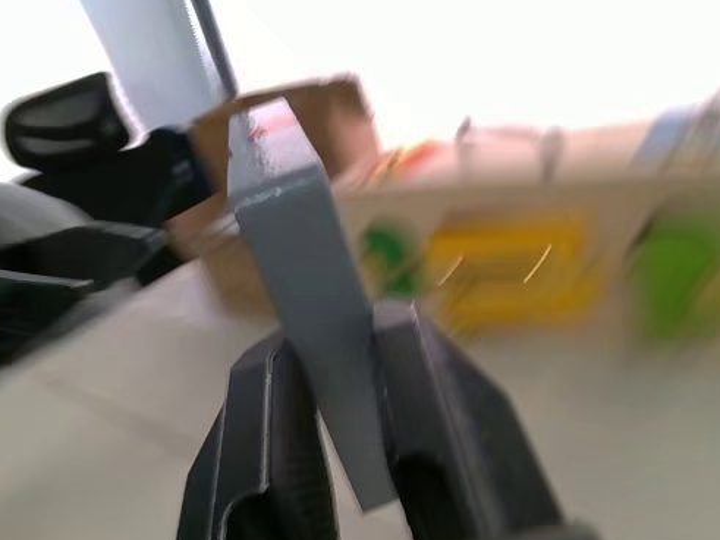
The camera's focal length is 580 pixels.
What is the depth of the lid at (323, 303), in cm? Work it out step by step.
Physical size ≈ 1.4 cm
Opposite edges: (281, 320), (363, 288)
Apparent size = √((363 − 281)² + (320 − 288)²) = 88 px
Depth = focal length × physical size / apparent size = 580 × 1.4 / 88 = 9.2 cm
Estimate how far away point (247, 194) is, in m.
0.09
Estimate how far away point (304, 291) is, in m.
0.09
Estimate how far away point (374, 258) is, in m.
0.45
